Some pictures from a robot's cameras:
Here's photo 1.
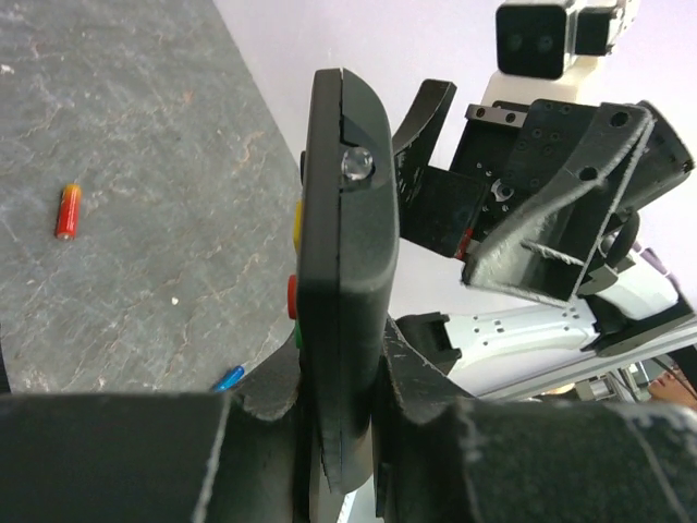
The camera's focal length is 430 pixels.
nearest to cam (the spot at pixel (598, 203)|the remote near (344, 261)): remote near (344, 261)
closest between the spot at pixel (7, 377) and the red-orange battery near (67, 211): spot at pixel (7, 377)
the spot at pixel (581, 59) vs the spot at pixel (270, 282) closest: spot at pixel (581, 59)
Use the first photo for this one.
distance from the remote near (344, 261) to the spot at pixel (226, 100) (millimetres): 649
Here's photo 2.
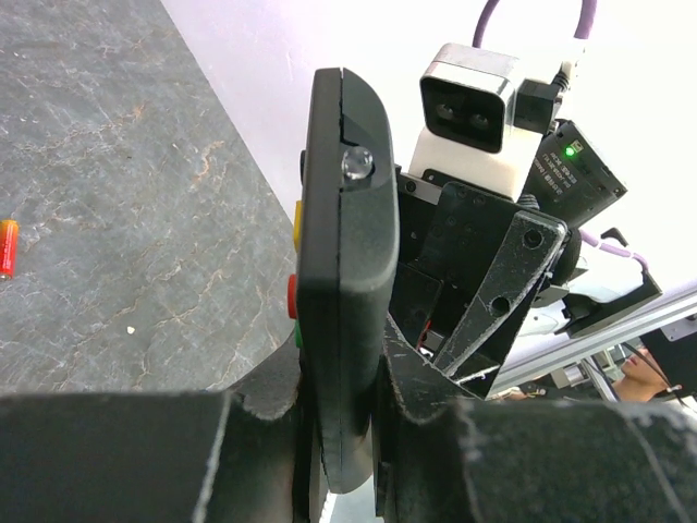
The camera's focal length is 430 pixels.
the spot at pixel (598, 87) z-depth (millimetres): 688
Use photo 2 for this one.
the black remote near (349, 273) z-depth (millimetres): 56
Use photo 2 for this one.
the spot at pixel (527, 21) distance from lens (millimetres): 680
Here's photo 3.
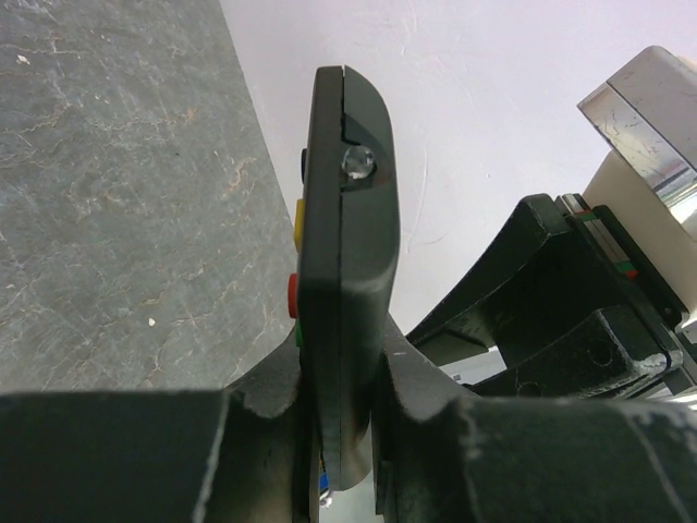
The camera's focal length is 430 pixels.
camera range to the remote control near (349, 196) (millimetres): 60
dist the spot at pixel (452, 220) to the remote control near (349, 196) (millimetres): 747
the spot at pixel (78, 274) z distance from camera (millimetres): 281
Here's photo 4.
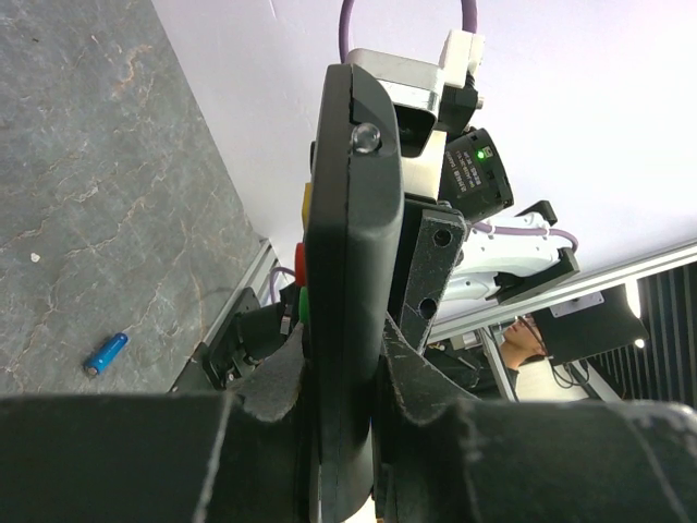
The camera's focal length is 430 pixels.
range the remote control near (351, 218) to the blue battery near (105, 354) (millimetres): 314
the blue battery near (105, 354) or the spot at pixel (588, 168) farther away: spot at pixel (588, 168)
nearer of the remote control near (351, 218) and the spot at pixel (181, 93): remote control near (351, 218)
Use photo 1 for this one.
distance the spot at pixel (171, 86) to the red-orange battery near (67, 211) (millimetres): 274
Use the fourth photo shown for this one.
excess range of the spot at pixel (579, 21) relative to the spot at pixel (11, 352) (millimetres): 435
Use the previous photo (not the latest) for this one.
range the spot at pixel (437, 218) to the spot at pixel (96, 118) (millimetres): 570
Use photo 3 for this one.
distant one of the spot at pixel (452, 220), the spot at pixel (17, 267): spot at pixel (452, 220)
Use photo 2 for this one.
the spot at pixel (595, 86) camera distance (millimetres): 688
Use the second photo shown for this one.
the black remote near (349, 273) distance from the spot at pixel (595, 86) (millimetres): 797
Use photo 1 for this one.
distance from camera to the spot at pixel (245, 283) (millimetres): 463
